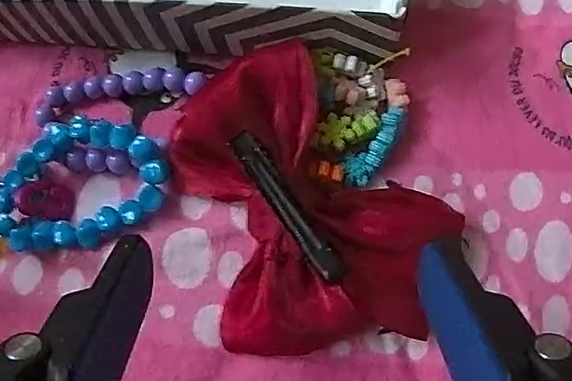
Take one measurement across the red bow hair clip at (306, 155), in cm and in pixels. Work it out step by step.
True size ≈ 9.9 cm
Edges: (274, 45), (357, 331)
Size in the image = √((357 - 274)² + (331 - 45)²) = 298 px
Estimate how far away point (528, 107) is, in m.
0.185
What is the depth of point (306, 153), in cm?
17.0
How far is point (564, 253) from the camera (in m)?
0.159
